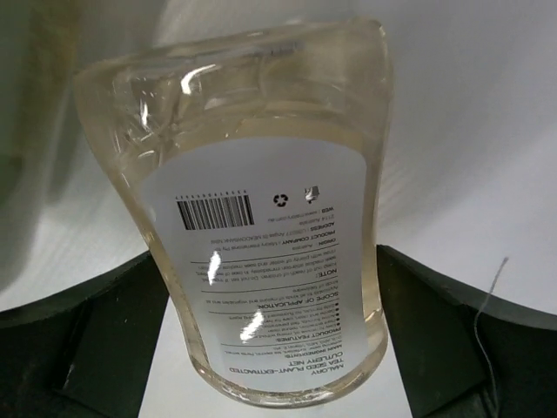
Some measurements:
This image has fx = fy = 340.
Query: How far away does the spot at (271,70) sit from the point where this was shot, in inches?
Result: About 4.8 in from the camera.
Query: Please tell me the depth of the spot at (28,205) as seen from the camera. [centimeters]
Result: About 14.6 cm.
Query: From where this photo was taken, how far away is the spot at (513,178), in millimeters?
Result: The camera is 153 mm from the spot at (513,178).
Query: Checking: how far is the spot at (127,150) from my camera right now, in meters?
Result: Somewhere near 0.120 m.
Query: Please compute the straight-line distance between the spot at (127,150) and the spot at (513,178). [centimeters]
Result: Approximately 16.5 cm.
